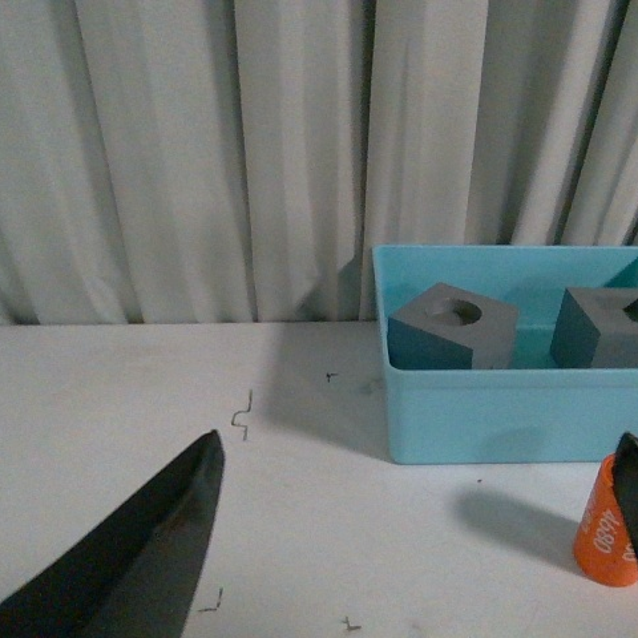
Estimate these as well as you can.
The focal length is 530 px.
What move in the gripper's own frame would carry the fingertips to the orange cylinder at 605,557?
Along the gripper's own axes, the orange cylinder at 605,557 is offset from the fingertips by 15.1 centimeters right, 23.0 centimeters down and 14.3 centimeters forward.
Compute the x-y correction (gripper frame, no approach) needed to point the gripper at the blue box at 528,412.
The in-plane displacement from the gripper axis to the blue box at 528,412 amounts to 12.3 centimeters right and 19.2 centimeters down.
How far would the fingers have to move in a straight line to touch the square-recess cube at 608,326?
The separation between the fingertips and the square-recess cube at 608,326 measures 43.7 centimeters.
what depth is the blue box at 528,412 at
The z-distance from the camera to the blue box at 528,412 is 40.9 centimeters.
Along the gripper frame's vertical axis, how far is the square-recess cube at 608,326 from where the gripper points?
The gripper's vertical error to the square-recess cube at 608,326, expressed in its own frame, is 17.0 centimeters down.
